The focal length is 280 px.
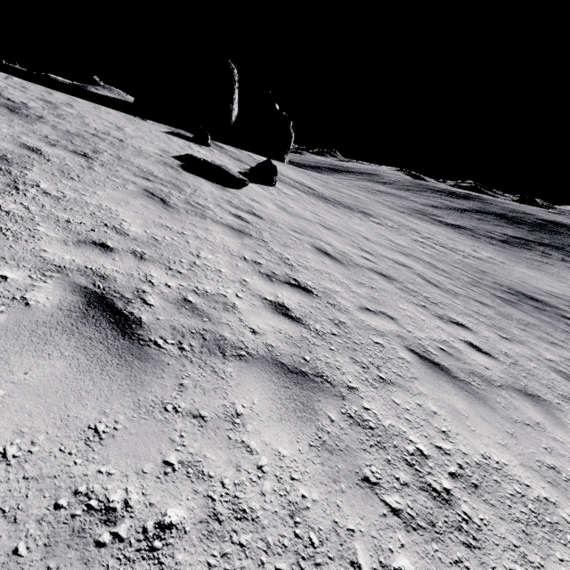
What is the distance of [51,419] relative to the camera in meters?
1.60

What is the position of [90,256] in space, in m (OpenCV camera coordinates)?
(-2.13, -0.31, 3.12)

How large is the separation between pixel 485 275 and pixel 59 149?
18.2 meters

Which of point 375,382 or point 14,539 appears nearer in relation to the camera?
point 14,539

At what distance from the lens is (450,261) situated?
623 inches

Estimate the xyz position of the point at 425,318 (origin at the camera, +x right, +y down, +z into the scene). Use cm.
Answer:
(291, 69, 592)

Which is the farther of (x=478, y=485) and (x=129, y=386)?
(x=478, y=485)

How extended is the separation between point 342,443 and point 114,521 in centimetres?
156

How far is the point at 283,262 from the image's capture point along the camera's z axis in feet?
18.3

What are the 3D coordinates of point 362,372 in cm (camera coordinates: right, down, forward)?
(87, 99, 323)

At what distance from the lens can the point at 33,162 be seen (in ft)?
16.1

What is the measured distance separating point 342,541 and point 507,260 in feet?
88.4

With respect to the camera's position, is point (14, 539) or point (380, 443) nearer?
point (14, 539)

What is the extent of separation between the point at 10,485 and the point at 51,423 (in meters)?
0.32

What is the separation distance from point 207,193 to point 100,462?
753 centimetres

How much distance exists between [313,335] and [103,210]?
144 inches

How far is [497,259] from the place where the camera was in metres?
21.5

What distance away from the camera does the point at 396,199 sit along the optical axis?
41.3 metres

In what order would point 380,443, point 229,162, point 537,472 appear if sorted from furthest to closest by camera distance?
1. point 229,162
2. point 537,472
3. point 380,443

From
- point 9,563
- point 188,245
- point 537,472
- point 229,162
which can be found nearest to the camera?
point 9,563

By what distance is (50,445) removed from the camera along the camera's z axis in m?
1.49

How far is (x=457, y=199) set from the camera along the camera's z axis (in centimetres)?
5419

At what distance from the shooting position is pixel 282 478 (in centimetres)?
182
